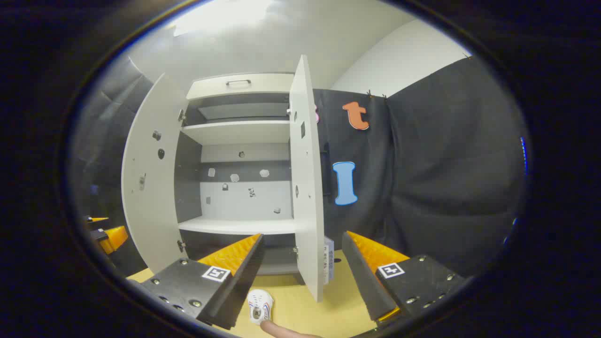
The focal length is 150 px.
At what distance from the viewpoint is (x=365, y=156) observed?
101.9cm

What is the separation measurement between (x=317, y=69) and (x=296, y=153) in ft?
8.10

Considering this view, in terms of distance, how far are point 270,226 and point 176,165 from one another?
1.620 ft

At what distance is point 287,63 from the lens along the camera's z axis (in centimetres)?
173.6

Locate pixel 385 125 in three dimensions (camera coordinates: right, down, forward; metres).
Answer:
(0.711, -0.453, 1.070)

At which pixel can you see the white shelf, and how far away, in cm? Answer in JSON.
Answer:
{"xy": [235, 226], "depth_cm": 53.7}

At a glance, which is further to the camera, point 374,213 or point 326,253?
point 374,213

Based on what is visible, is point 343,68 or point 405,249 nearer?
point 405,249

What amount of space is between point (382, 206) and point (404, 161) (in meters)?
0.42

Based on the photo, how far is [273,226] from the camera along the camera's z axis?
54.1 cm

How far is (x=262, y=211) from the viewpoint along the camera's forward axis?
79.9 cm

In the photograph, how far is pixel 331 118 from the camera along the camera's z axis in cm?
102.6

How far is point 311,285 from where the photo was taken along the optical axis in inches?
11.32

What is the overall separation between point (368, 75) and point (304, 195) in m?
2.05

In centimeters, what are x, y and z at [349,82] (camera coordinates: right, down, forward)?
(75.7, -161.4, 189.9)

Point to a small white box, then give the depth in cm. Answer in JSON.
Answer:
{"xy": [329, 265], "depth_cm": 52.4}

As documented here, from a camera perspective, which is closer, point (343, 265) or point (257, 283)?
point (257, 283)

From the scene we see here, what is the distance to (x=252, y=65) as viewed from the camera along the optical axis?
5.509ft

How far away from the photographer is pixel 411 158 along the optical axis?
2.881 ft
